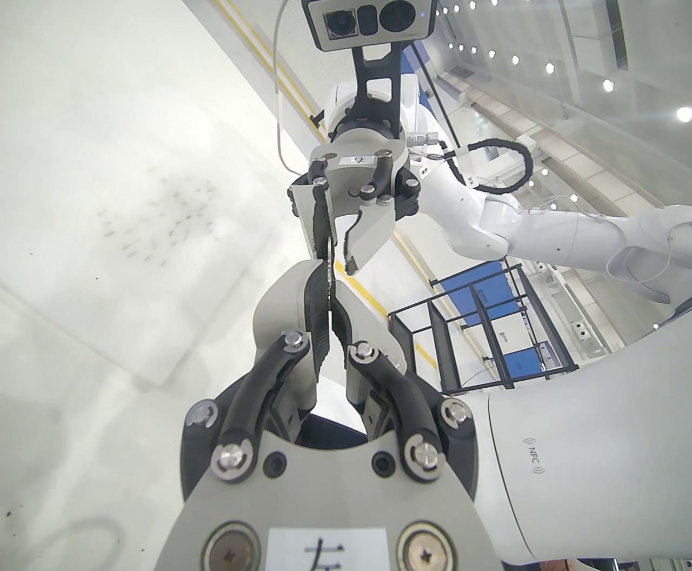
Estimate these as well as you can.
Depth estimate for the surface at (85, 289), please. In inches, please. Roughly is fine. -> ~6 inches
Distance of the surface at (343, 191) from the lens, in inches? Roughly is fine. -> ~7 inches
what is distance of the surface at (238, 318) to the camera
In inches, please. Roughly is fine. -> ~11 inches
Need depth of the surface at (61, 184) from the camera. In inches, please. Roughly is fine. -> ~7 inches
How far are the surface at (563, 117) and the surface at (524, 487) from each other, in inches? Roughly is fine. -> ~265 inches
